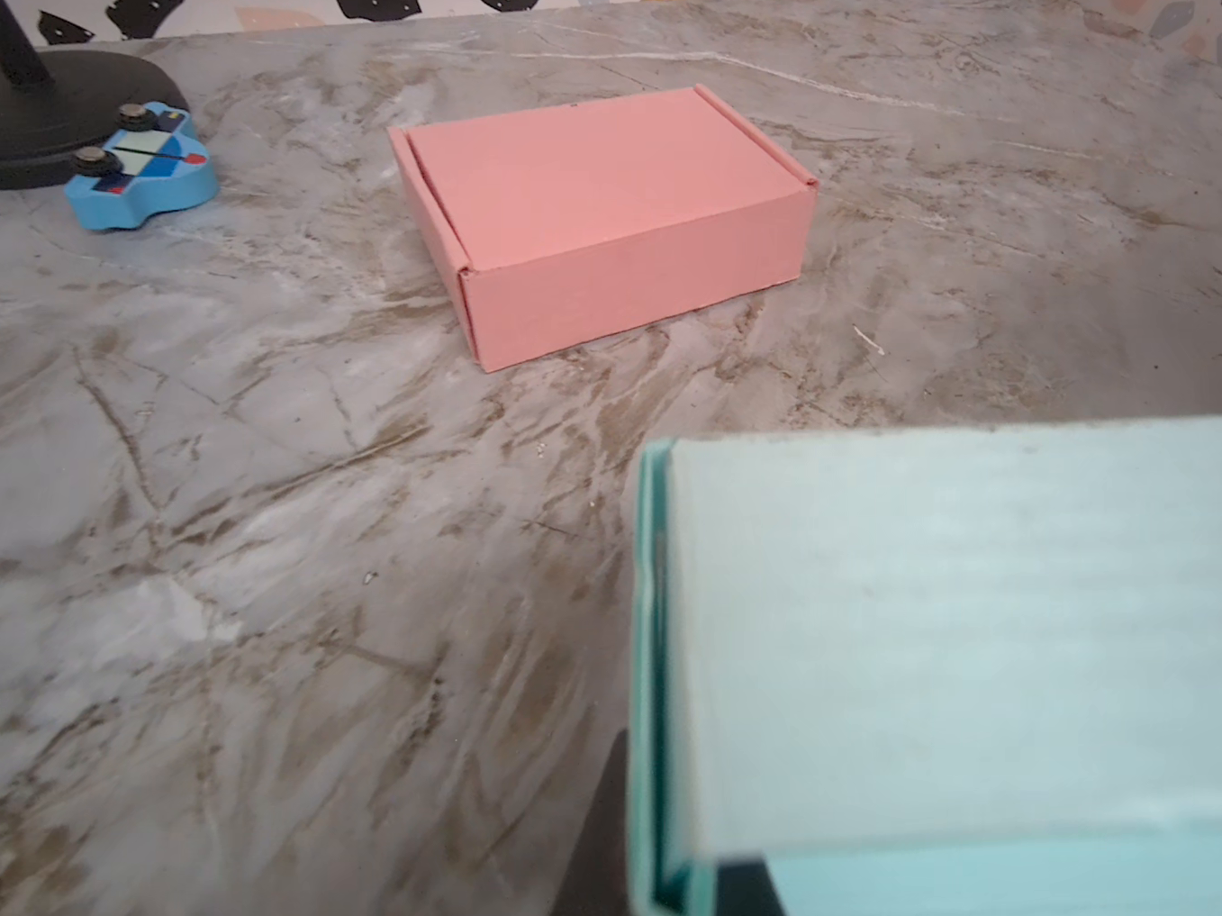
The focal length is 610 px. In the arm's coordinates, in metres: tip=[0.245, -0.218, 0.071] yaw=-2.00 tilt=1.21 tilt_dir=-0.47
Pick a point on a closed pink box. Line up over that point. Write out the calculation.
Closed pink box: pixel (606, 219)
Where the gripper would land: (658, 773)
Offset right in the image ≈ -0.017 m
Offset up in the image ≈ 0.179 m
Image right, in the arm's axes = (cos(yaw), sin(yaw)) = (cos(-2.00), sin(-2.00)) = (-0.416, -0.909)
Image up, in the arm's axes = (-sin(yaw), cos(yaw)) = (0.909, -0.416)
Move = offset right · image right + offset up · image up = -0.017 · (-0.416, -0.909) + 0.179 · (0.909, -0.416) = (0.170, -0.059) m
New position = tip + move = (0.245, -0.218) + (0.170, -0.059) = (0.415, -0.277) m
Distance to move = √(0.170² + (-0.059)²) = 0.180 m
Lined up before the move (within 0.02 m)? 0.180 ≥ 0.02, so no
